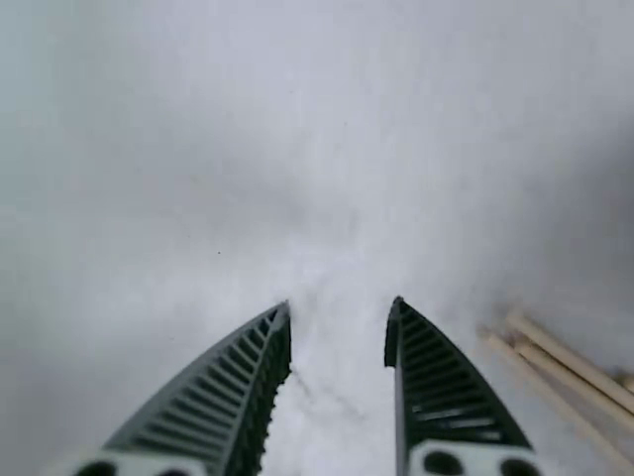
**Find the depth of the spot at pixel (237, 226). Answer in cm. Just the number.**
17.6

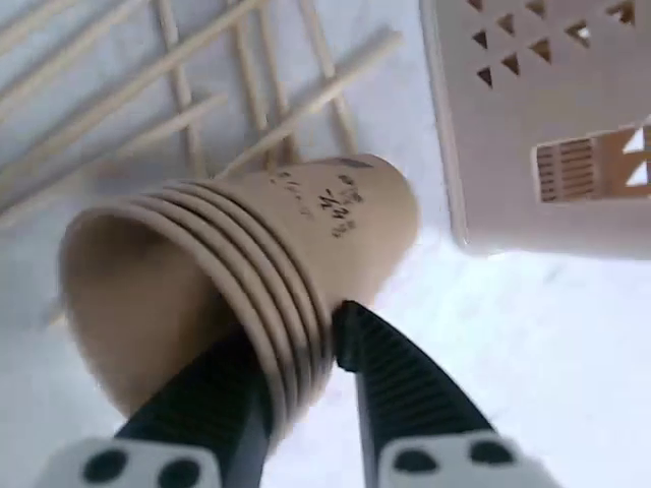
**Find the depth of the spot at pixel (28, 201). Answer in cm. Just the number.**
17.3

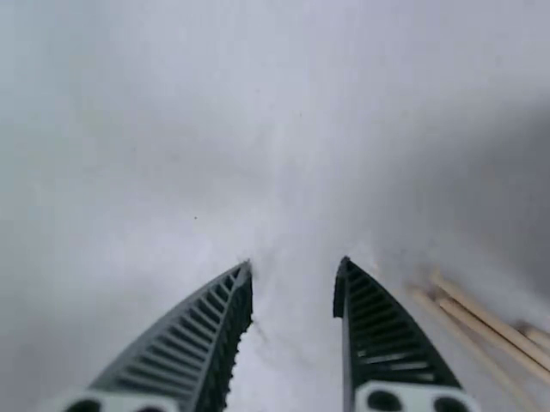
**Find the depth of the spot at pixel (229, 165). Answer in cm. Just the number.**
18.6

